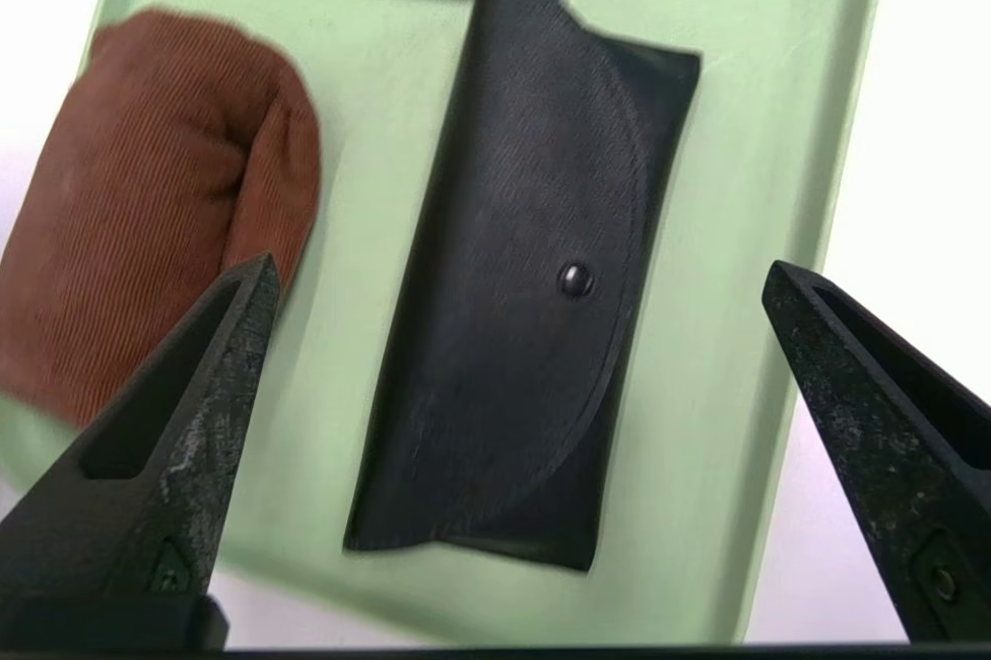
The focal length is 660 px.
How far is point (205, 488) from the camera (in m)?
0.084
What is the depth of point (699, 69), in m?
0.197
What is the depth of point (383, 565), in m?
0.212
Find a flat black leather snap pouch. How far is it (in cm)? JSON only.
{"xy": [526, 304], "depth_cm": 17.8}
